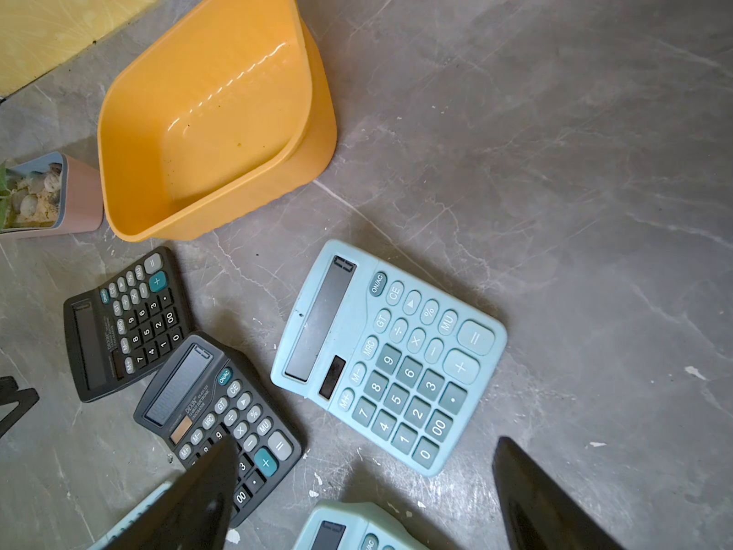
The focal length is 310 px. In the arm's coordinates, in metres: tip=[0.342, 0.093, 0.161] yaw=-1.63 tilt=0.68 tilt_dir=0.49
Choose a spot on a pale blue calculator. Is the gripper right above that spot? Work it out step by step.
Pale blue calculator: at (389, 352)
Going straight down, the gripper lands at: (436, 371)
Gap right in the image ≈ -0.034 m
Gap up in the image ≈ 0.012 m
Image right, in the arm's axes = (cos(yaw), sin(yaw)) = (cos(-1.63), sin(-1.63)) = (-0.059, -0.998)
Image up, in the arm's axes = (-sin(yaw), cos(yaw)) = (0.998, -0.059)
Move = gap right * image right + gap up * image up = -0.034 * (-0.059, -0.998) + 0.012 * (0.998, -0.059) = (0.014, 0.033) m
New position = tip + move = (0.342, 0.093) + (0.014, 0.033) = (0.356, 0.126) m
Distance to move = sqrt(0.014^2 + 0.033^2) = 0.036 m
Lined up (within 0.02 m)? 0.036 >= 0.02, so no
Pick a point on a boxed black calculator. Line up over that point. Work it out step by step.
Boxed black calculator: at (205, 404)
Going straight down, the gripper lands at: (436, 371)
Gap right in the image ≈ -0.219 m
Gap up in the image ≈ -0.044 m
Image right, in the arm's axes = (cos(yaw), sin(yaw)) = (cos(-1.63), sin(-1.63)) = (-0.059, -0.998)
Image up, in the arm's axes = (-sin(yaw), cos(yaw)) = (0.998, -0.059)
Move = gap right * image right + gap up * image up = -0.219 * (-0.059, -0.998) + (-0.044) * (0.998, -0.059) = (-0.031, 0.221) m
New position = tip + move = (0.342, 0.093) + (-0.031, 0.221) = (0.311, 0.314) m
Distance to move = sqrt((-0.031)^2 + 0.221^2) = 0.223 m
Lined up to begin with (within 0.02 m)? 0.223 >= 0.02, so no
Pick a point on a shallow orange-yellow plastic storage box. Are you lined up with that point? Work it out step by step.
Shallow orange-yellow plastic storage box: at (218, 123)
Going straight down, the gripper lands at: (436, 371)
Gap right in the image ≈ -0.237 m
Gap up in the image ≈ 0.234 m
Image right, in the arm's axes = (cos(yaw), sin(yaw)) = (cos(-1.63), sin(-1.63)) = (-0.059, -0.998)
Image up, in the arm's axes = (-sin(yaw), cos(yaw)) = (0.998, -0.059)
Move = gap right * image right + gap up * image up = -0.237 * (-0.059, -0.998) + 0.234 * (0.998, -0.059) = (0.248, 0.223) m
New position = tip + move = (0.342, 0.093) + (0.248, 0.223) = (0.590, 0.316) m
Distance to move = sqrt(0.248^2 + 0.223^2) = 0.334 m
Lined up (within 0.02 m)? 0.334 >= 0.02, so no
